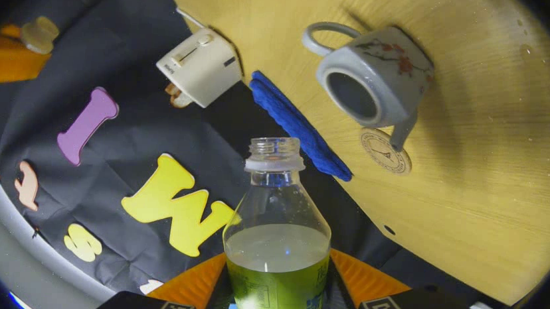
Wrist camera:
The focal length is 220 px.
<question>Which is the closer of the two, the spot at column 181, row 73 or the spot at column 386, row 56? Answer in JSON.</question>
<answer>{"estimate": "spot at column 386, row 56"}</answer>
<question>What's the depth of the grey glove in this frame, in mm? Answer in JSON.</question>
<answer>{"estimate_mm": null}</answer>
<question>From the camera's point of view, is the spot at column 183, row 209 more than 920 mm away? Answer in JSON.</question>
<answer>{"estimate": false}</answer>
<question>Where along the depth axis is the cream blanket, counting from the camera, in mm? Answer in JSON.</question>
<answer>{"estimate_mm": null}</answer>
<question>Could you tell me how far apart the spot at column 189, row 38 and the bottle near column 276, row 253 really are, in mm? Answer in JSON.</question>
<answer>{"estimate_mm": 453}</answer>
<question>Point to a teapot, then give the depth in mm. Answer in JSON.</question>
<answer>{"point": [374, 80], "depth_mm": 91}</answer>
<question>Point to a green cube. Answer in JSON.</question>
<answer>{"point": null}</answer>
